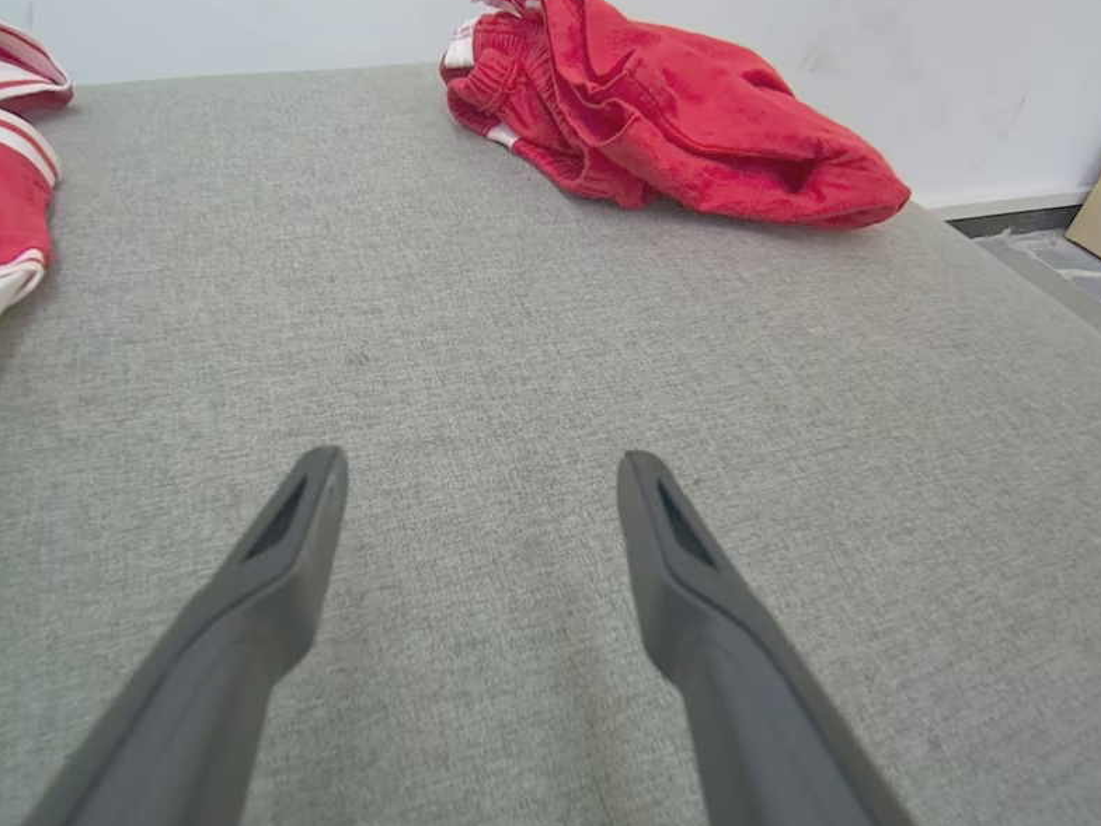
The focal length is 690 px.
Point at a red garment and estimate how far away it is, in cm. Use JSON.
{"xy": [638, 107], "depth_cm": 24.8}
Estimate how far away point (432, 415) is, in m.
0.19
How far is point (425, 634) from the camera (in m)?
0.15
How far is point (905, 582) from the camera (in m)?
0.17
